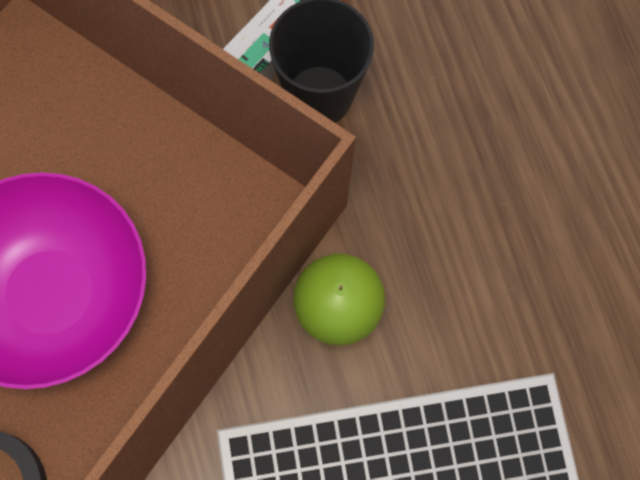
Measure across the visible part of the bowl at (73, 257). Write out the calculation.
True size ≈ 17.6 cm
Edges: (73, 177), (73, 378)
Size in pixels = 378 − 177 = 201 px
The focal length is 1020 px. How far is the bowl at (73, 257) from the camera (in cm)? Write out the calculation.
Distance = focal length × true size / size in pixels = 1020 × 17.6 / 201 = 89.3 cm
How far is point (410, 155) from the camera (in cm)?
97.5
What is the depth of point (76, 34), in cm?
100.2
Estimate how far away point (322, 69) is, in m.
0.995
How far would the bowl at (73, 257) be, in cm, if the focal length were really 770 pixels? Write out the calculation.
Distance = focal length × true size / size in pixels = 770 × 17.6 / 201 = 67.4 cm
